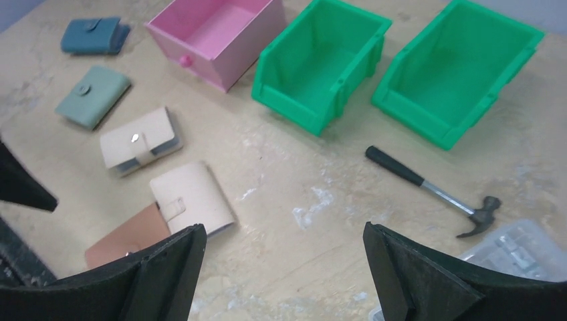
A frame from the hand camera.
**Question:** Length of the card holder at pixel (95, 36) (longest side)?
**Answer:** Roughly 11 cm

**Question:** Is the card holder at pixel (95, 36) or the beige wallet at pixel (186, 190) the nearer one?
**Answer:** The beige wallet

